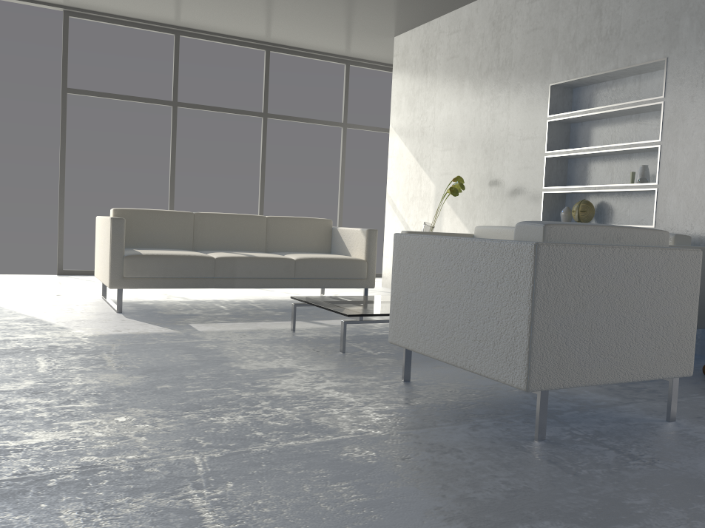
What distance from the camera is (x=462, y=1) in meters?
5.42

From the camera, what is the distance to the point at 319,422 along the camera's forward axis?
6.70ft

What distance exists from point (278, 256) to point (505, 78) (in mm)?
2242

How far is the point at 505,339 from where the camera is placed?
78.5 inches

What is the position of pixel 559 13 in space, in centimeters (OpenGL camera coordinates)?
(144, 174, -456)

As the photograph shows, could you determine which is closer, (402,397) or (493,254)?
(493,254)

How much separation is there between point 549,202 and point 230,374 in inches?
116

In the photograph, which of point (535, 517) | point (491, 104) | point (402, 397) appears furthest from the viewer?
point (491, 104)

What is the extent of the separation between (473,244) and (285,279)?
2566 mm

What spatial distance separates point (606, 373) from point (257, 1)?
15.5 ft

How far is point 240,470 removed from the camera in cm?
162

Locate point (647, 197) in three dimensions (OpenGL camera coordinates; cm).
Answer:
(187, 42, -416)

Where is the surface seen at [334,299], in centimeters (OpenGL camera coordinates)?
(-10, -20, -370)

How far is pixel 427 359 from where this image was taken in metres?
3.11

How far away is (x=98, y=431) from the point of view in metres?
1.85

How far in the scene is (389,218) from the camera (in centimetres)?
656

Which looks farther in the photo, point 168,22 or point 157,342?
point 168,22

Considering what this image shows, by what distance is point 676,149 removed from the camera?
3.74m

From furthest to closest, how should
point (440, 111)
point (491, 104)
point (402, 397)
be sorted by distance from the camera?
point (440, 111)
point (491, 104)
point (402, 397)

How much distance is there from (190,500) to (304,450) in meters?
0.41

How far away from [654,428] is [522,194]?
291 cm

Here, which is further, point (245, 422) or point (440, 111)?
point (440, 111)

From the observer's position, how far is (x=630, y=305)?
2.08 m
